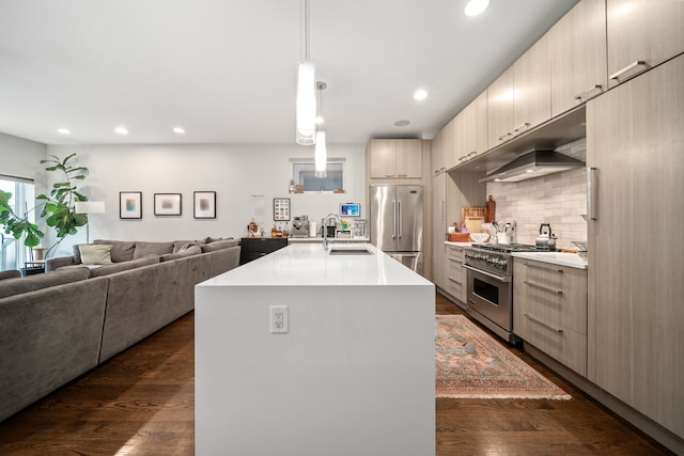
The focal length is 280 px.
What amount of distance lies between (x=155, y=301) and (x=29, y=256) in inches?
182

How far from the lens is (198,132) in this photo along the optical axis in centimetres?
502

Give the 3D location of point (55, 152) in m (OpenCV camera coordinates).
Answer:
(-5.72, -1.51, 5.64)

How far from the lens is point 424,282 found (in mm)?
1196

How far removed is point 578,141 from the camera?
2.58 meters

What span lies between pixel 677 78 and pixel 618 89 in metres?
0.29

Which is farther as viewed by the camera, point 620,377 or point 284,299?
point 620,377

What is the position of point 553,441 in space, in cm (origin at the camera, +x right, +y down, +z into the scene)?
(110, 111, 147)

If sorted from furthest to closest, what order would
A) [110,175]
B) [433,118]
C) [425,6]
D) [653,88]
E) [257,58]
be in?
[110,175] → [433,118] → [257,58] → [425,6] → [653,88]

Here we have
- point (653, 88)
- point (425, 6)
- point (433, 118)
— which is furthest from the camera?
point (433, 118)

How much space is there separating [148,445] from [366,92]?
145 inches

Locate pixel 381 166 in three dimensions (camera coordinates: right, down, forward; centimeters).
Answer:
(67, -107, 489)

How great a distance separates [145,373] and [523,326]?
3067 millimetres

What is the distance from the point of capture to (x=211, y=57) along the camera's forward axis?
273 centimetres

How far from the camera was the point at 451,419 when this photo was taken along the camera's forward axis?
163cm

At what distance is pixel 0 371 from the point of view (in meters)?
1.52

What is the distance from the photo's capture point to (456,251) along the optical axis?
377cm

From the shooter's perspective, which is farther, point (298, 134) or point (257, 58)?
point (257, 58)

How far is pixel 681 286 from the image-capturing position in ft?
4.25

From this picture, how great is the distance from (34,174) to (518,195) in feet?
27.2

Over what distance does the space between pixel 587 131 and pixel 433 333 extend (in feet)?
5.62

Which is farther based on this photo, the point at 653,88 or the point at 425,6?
the point at 425,6

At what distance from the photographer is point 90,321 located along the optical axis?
6.76 feet
